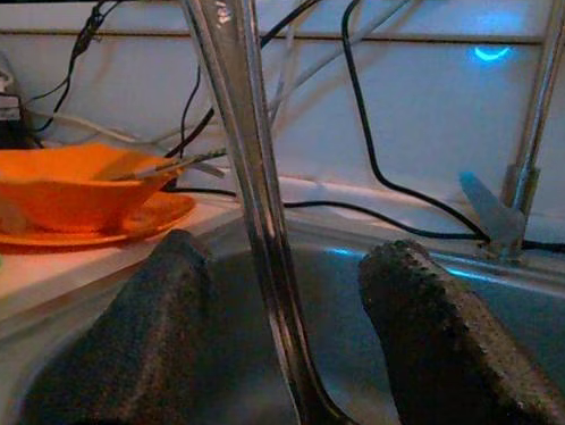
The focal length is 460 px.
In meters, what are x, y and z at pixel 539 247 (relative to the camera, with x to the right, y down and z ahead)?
(0.246, 0.033, 0.447)

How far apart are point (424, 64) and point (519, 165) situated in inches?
5.35

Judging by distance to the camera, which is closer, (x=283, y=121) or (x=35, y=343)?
(x=35, y=343)

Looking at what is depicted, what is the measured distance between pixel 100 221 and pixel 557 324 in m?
0.39

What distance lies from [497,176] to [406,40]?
0.532 feet

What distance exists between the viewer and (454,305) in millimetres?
73

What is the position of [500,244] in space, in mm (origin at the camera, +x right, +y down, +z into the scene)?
(192, 29, 411)

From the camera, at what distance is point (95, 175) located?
48.5 cm

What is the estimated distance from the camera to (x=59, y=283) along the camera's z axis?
12.13 inches

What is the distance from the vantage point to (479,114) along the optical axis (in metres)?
0.45

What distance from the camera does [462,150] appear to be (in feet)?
1.53

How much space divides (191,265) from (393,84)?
0.43m

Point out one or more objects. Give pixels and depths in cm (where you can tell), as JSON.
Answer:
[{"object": "metal utensil", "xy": [245, 171], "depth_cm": 8.4}, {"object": "orange plate", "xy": [144, 217], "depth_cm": 43.6}, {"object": "orange bowl", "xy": [69, 186]}]

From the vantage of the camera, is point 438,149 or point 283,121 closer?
point 438,149

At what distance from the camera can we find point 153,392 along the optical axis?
0.06m

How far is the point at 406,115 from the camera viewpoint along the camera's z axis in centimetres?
47.9

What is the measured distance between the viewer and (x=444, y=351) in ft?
0.23
